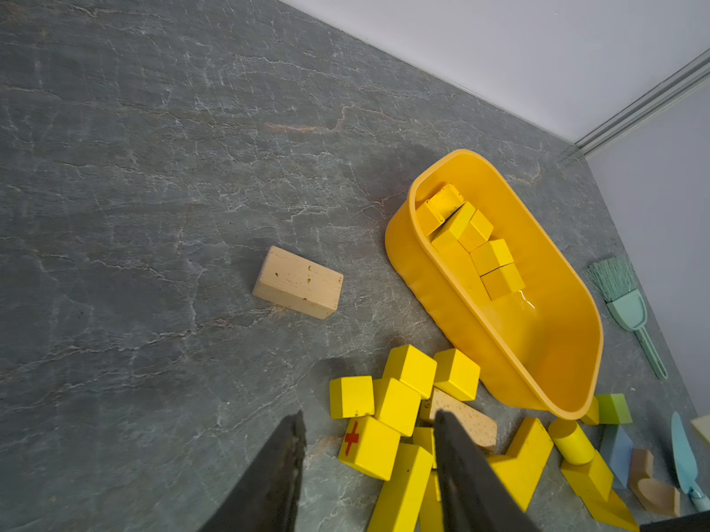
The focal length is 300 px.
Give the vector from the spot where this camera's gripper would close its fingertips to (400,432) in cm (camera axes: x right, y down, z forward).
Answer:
(3.0, 6.2, 11.8)

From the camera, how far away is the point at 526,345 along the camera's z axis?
1.125 ft

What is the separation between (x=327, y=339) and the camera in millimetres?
244

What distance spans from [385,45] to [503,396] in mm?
457

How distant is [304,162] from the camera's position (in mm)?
297

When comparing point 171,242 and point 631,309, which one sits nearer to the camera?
point 171,242

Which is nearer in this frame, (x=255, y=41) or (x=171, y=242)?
(x=171, y=242)

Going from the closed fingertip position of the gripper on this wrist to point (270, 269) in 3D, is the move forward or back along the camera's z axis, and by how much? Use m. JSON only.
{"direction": "forward", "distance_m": 0.117}

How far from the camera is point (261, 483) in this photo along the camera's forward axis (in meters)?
0.07

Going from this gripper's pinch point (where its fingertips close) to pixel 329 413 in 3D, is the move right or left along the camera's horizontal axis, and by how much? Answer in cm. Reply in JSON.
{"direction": "left", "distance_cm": 2.1}

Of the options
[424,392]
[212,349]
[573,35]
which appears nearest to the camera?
[212,349]

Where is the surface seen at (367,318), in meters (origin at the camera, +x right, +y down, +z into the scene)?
(0.012, 0.043, 0.268)

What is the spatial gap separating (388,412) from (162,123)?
27.7 centimetres

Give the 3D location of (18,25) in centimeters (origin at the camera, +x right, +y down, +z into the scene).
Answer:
(-24.7, -16.6, 22.4)

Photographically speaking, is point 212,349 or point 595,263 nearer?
point 212,349

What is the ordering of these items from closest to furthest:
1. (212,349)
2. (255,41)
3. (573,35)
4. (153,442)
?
1. (153,442)
2. (212,349)
3. (255,41)
4. (573,35)

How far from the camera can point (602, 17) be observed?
457 mm

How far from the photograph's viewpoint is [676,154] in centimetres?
55.6

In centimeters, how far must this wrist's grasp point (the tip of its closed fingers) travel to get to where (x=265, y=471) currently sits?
3.5

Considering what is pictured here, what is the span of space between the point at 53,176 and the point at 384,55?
1.345 ft

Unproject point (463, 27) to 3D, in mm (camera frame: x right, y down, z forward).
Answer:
(162, -335, 438)

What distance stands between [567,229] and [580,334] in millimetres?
252

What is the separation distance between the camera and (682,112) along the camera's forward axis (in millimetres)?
562

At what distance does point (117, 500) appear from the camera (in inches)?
6.43

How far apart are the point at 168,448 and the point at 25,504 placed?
5.8cm

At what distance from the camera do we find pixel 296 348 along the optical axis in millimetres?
231

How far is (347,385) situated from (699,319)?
0.66m
